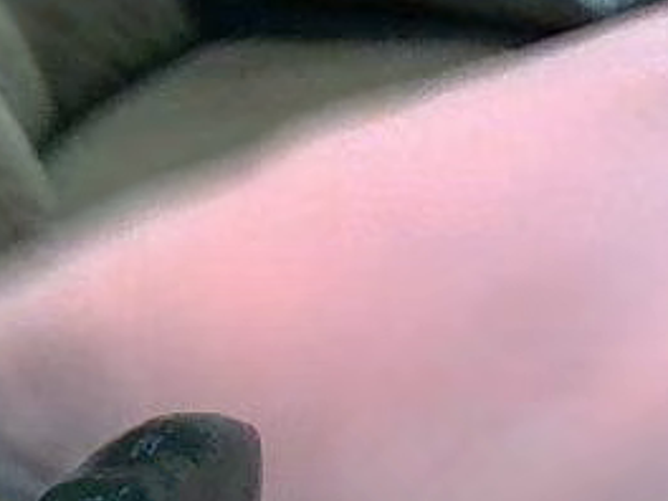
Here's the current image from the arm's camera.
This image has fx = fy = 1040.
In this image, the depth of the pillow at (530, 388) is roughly 15.4 centimeters.
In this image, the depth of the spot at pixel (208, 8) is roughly 79.7 centimeters.
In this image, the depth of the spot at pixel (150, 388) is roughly 17.4 centimeters.
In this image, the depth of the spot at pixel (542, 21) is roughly 54.3 centimeters.
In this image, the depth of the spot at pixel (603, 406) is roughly 15.3 centimeters.
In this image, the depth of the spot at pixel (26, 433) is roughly 18.7 centimeters.
